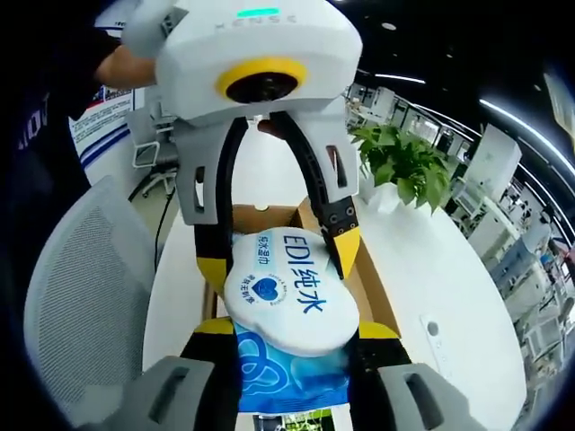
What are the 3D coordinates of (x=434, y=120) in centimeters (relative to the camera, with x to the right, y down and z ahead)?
(424.3, -340.2, 394.2)

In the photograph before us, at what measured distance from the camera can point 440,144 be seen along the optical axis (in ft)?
13.671

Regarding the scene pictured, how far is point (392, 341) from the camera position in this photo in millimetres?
72

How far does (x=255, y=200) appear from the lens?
21.15 inches

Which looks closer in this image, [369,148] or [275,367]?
[275,367]

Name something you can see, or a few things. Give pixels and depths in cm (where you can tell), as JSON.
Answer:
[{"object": "grey mesh chair", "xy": [81, 296]}, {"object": "potted plant", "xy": [400, 166], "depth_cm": 47.9}]

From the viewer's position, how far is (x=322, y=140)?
0.315ft

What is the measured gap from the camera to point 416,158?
45.1 centimetres

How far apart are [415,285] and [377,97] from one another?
6.739 m

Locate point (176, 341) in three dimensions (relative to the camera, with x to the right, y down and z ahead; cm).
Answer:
(-19.9, 18.3, 22.7)

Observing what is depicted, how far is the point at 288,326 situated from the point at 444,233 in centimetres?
85.7

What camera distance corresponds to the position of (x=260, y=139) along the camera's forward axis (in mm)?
971

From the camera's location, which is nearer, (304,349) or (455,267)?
(304,349)

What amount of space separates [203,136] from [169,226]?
1.666 metres

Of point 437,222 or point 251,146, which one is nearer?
point 437,222

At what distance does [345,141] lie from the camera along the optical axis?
9.8cm

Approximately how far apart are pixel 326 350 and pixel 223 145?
0.380 feet

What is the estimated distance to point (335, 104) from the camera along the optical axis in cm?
8.4
